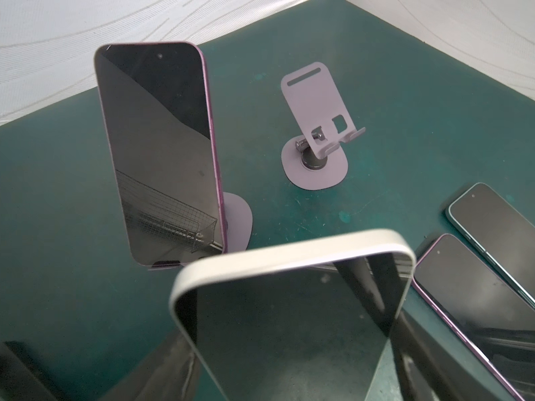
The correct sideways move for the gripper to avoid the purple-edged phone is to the right.
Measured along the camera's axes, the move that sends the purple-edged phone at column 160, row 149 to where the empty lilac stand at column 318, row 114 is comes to 11.6 centimeters right, 4.4 centimeters up and 6.6 centimeters forward.
